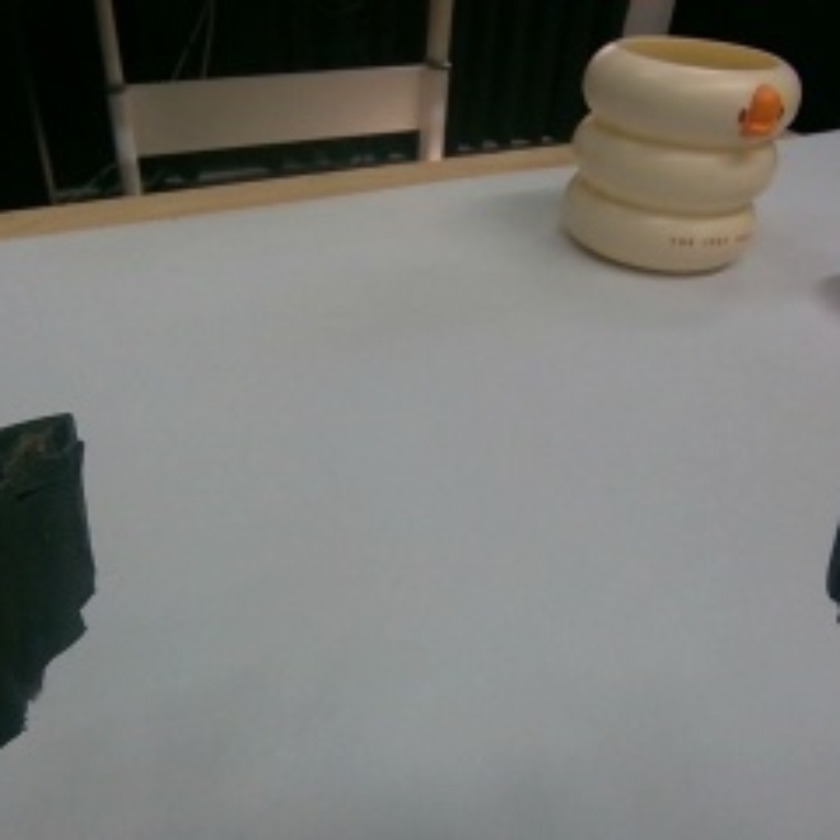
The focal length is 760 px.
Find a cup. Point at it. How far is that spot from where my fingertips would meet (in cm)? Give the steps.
Where the fingertips would meet: at (453, 470), depth ≈ 11.4 cm
Cup: at (691, 96), depth ≈ 34.3 cm
Ahead = object depth − fingertip depth = 34.3 − 11.4 = 22.9 cm
Right of the fingertips ≈ 12.8 cm
Down from the fingertips ≈ -15.5 cm
Straight-line distance = √(ahead² + right² + down²) = √(22.9² + 12.8² + (-15.5)²) = 30.5 cm
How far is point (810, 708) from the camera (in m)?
0.192
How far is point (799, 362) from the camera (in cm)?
33.2
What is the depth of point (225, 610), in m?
0.210
